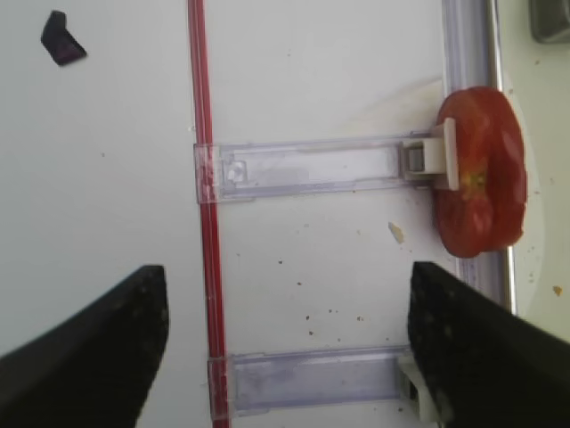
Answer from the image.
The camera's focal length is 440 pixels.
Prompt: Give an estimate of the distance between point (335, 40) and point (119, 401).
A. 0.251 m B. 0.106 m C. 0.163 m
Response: A. 0.251 m

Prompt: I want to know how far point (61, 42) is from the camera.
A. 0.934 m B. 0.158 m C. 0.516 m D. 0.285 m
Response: D. 0.285 m

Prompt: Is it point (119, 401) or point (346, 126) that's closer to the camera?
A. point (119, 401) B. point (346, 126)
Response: A. point (119, 401)

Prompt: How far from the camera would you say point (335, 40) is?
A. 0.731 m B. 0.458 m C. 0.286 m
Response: C. 0.286 m

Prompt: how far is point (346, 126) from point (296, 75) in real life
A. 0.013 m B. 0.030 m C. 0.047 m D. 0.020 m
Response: C. 0.047 m

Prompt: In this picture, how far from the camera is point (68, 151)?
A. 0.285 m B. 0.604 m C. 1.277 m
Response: A. 0.285 m

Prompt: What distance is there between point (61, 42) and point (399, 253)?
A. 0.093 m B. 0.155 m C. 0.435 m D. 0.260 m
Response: D. 0.260 m

